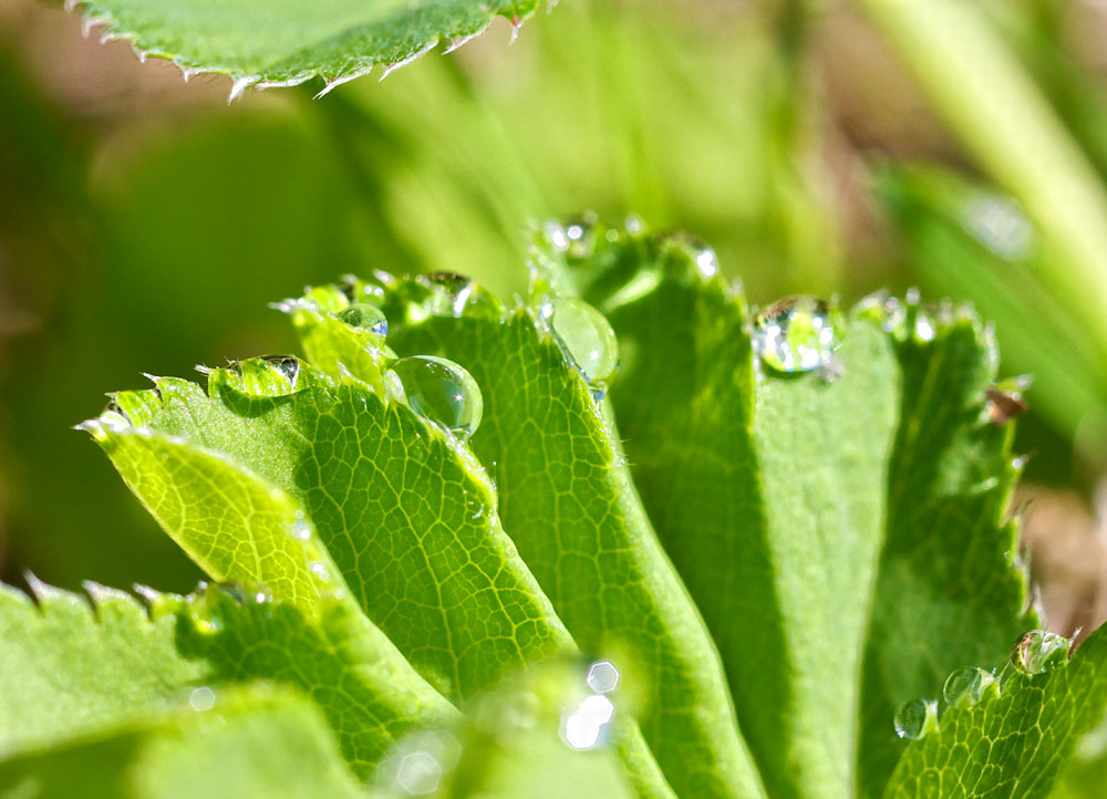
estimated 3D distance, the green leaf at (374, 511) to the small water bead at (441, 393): 0.2 inches.
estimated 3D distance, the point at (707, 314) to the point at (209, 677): 0.9 inches.
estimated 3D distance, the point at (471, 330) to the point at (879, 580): 0.7 inches.
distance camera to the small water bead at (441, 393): 2.3 inches.
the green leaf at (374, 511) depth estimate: 2.2 inches.
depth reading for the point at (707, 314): 2.5 inches.
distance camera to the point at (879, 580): 2.6 inches.
